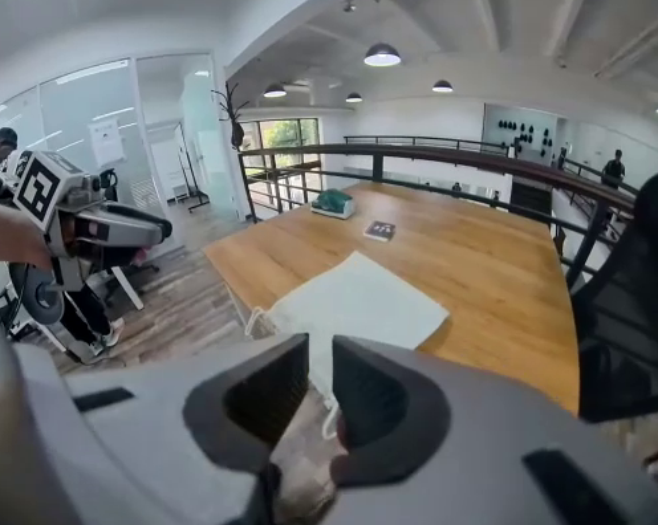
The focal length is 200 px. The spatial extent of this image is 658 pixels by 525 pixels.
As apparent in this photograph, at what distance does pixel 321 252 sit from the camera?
567 millimetres

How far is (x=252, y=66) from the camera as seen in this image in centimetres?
331.3

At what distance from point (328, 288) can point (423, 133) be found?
7.161m

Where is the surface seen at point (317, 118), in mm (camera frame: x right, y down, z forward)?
(-388, -5302, 6265)

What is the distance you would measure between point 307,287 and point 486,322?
1.217 ft

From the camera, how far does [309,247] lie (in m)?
0.593

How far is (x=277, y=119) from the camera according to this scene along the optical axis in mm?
5515

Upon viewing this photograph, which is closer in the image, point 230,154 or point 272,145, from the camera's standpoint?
point 230,154

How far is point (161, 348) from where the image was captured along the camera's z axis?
1.078 m

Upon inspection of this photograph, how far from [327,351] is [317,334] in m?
0.036

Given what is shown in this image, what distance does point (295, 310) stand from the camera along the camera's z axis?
366mm

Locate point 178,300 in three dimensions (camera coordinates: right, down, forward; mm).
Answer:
(-1266, 349, 1451)

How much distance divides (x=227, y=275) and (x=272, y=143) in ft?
22.795

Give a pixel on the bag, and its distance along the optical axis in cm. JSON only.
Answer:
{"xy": [360, 297], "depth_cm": 39.3}

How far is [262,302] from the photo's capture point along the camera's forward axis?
42.0 cm

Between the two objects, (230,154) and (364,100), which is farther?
(364,100)

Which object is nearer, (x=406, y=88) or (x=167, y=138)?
(x=167, y=138)

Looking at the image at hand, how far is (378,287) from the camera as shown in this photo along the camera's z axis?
0.410 m
